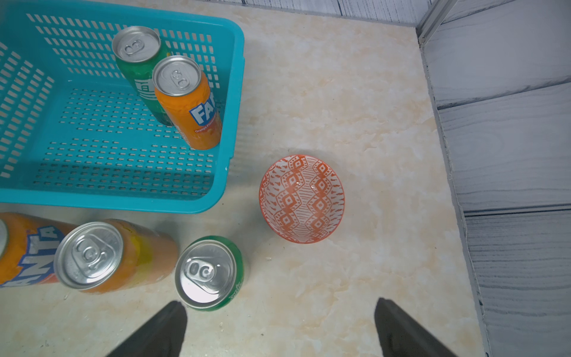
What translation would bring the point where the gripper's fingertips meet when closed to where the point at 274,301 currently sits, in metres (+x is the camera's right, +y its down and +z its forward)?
(-0.011, 0.094, 0.182)

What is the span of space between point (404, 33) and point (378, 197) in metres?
0.381

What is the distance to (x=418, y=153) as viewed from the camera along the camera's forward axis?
1.202ft

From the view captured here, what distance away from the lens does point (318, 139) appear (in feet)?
1.167

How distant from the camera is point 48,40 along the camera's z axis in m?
0.297

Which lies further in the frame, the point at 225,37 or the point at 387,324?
the point at 225,37

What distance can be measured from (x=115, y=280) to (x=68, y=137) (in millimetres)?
283

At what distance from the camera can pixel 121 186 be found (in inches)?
11.89

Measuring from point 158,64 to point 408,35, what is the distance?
520 millimetres

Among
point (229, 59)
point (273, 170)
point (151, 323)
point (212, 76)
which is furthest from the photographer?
point (212, 76)

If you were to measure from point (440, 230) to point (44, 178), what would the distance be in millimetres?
619

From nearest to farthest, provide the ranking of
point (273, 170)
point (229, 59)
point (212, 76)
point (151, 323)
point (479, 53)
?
point (151, 323), point (273, 170), point (229, 59), point (212, 76), point (479, 53)

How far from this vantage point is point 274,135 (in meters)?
0.351

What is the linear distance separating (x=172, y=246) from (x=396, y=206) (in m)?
0.347

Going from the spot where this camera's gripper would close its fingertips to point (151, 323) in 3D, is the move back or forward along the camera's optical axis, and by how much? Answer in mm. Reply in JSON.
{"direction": "back", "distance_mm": 25}

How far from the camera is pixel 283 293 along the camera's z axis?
0.281m

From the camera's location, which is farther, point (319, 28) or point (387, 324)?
point (319, 28)

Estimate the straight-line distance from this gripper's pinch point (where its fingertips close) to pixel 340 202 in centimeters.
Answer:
19.4

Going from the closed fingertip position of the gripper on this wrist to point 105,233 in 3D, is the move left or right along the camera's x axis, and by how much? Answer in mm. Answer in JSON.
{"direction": "left", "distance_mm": 161}

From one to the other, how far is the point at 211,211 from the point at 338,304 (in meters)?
0.225

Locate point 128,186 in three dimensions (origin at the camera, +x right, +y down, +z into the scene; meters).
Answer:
(-0.233, -0.004, 0.303)

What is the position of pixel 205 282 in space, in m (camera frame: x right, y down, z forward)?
(-0.068, 0.077, 0.178)

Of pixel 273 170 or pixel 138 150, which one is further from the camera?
pixel 138 150

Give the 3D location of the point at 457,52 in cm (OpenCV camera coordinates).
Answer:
(35.0, -25.4, 39.7)

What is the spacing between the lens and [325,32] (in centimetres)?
43.4

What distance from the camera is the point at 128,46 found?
0.776ft

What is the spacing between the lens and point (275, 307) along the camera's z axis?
0.275m
